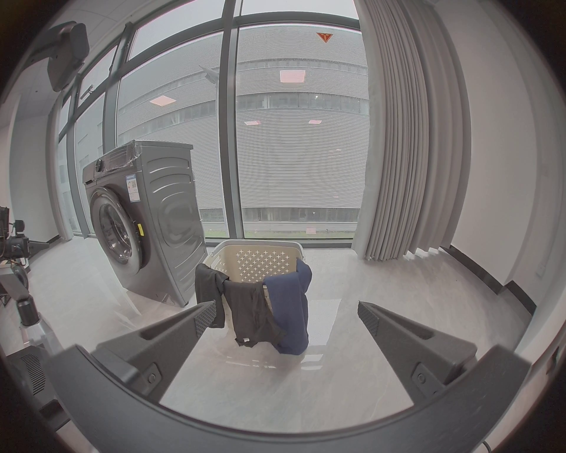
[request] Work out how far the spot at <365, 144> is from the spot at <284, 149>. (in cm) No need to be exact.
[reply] Straight line: 65 cm.
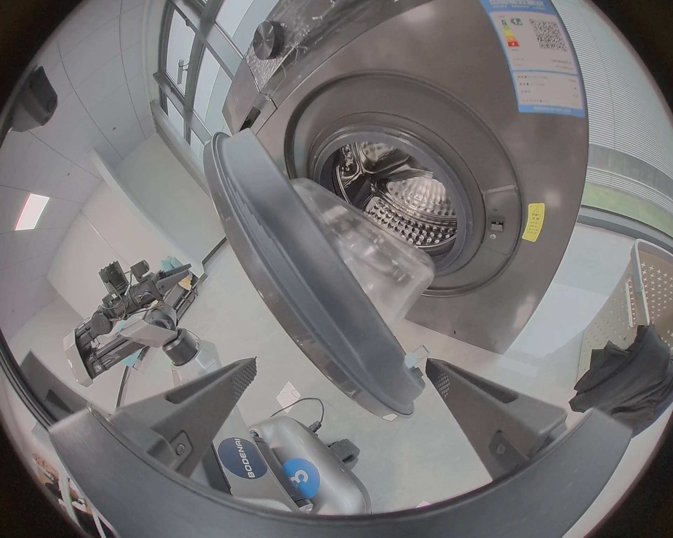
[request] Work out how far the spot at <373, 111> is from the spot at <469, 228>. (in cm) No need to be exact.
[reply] Straight line: 19 cm.
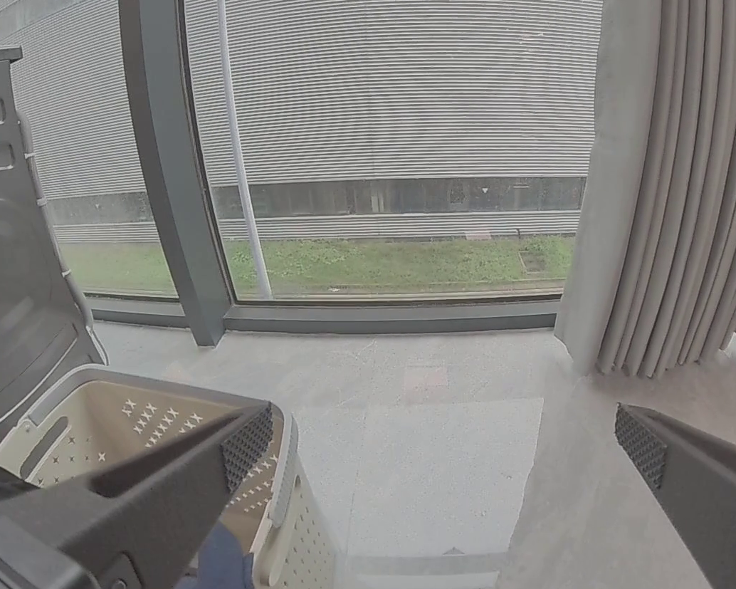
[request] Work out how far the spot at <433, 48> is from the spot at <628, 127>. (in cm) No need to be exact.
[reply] Straight line: 46 cm.
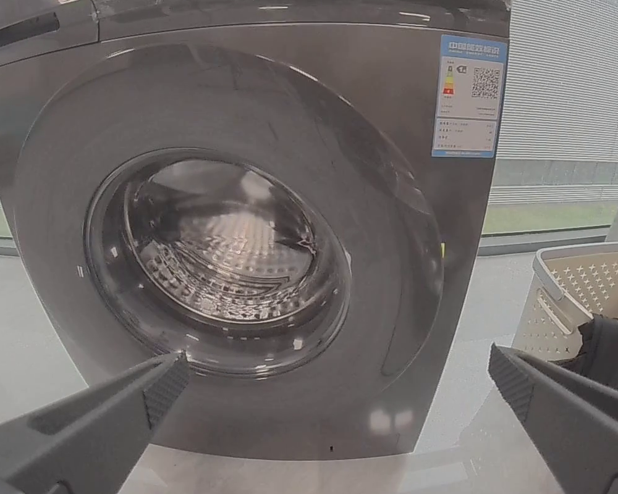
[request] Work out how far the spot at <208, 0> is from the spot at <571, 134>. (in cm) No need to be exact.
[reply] Straight line: 140 cm.
